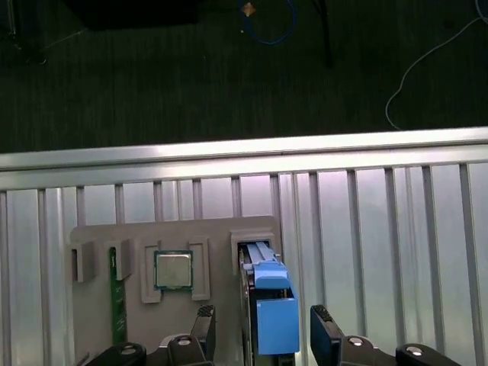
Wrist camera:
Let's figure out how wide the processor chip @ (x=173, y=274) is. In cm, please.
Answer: About 3.5 cm
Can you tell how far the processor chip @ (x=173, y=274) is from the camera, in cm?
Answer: About 28.3 cm
